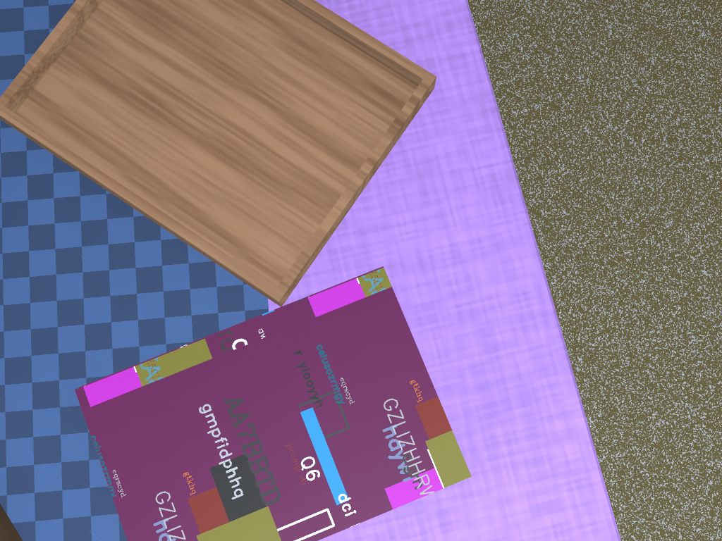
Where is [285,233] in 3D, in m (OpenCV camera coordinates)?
(-0.047, -0.023, 0.658)

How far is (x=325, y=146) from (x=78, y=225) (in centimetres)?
16.3

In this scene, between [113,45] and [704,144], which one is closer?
[113,45]

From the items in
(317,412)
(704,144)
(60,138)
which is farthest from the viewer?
(704,144)

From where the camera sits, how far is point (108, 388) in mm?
632

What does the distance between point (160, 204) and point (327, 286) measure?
11.7 cm

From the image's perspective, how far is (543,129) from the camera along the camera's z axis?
1552mm

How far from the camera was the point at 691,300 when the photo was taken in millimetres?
1499

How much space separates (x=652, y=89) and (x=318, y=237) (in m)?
1.062

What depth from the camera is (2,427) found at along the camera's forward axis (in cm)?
63.7

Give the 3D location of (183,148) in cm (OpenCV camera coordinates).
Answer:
(-11.3, -7.8, 67.0)

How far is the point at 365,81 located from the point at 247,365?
19.8cm

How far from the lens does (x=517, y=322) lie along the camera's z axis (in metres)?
0.650

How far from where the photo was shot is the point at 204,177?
0.666m

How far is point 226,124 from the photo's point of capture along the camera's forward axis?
67.3cm

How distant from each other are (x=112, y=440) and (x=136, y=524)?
5.1cm

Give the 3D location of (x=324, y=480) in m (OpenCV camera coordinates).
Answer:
(-0.021, 0.124, 0.621)

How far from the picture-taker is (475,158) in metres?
0.671

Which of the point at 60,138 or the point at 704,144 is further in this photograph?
the point at 704,144

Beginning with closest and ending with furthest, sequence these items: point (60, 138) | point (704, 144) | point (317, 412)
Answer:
point (317, 412) < point (60, 138) < point (704, 144)

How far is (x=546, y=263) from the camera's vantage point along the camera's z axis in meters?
1.511

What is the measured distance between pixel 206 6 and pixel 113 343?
22.8cm
